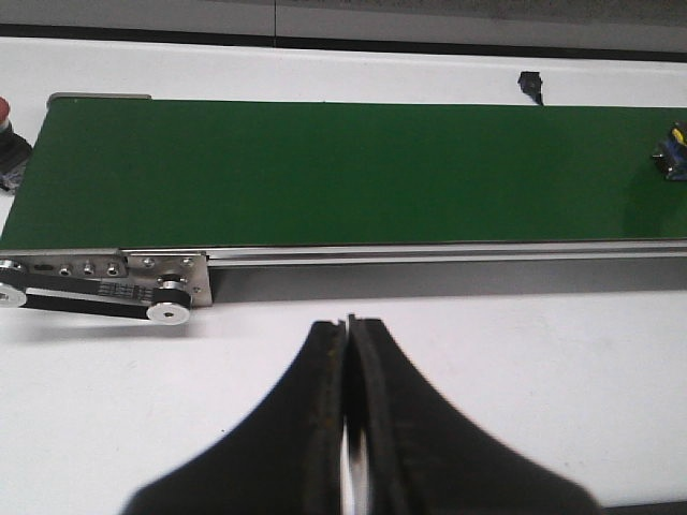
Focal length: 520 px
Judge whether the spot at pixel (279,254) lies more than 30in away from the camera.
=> No.
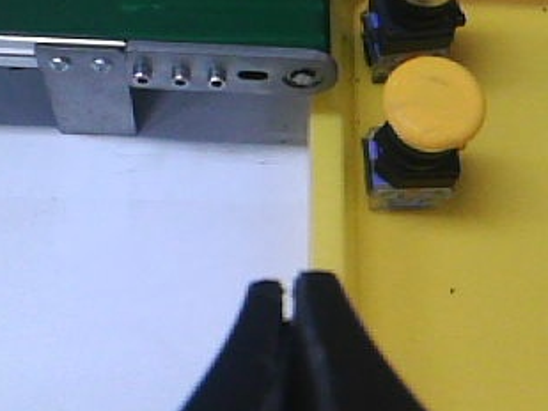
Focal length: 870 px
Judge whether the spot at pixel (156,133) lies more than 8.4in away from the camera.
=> Yes.
